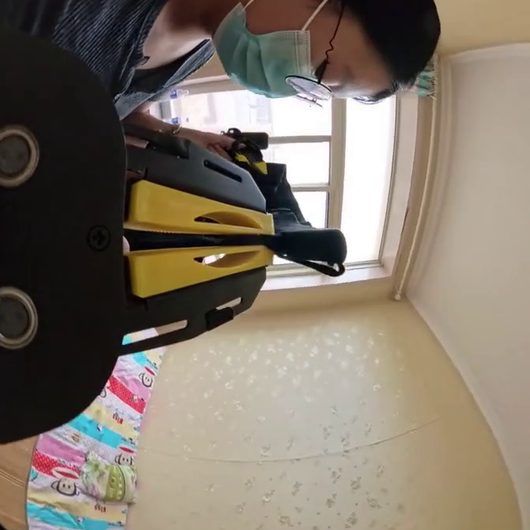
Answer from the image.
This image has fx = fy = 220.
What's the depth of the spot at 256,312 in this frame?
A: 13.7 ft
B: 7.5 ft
B
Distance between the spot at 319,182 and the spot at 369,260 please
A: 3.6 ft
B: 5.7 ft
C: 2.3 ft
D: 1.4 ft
A
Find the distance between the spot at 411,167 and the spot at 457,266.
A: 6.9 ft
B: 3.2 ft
B
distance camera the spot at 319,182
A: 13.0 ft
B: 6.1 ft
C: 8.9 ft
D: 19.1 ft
B
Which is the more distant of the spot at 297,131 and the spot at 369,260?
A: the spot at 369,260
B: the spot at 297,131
A
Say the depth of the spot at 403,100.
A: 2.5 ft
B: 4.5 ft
B
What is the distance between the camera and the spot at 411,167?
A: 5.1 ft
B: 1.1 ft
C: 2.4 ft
A
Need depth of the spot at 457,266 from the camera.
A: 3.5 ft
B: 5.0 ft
B
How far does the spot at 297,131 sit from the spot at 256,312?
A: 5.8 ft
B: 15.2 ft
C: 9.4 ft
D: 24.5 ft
A
